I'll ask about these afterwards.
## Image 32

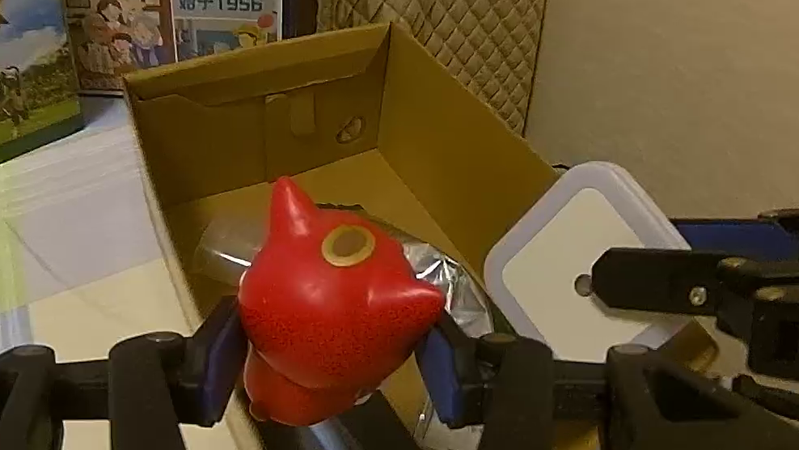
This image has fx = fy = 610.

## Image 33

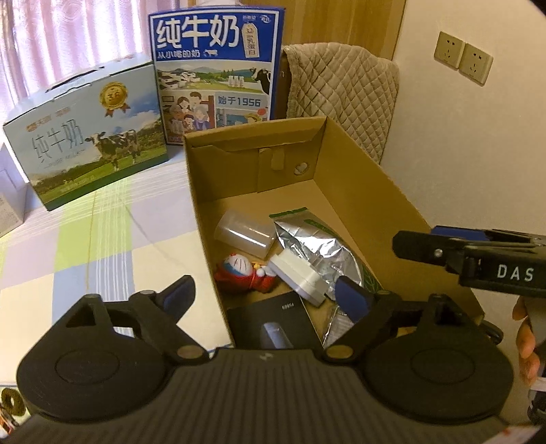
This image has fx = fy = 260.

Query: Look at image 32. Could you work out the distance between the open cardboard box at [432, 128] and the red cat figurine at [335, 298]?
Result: 13.1 in
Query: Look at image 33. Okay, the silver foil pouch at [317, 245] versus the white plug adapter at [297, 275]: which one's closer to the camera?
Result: the white plug adapter
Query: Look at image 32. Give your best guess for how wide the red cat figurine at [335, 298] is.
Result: 1.6 in
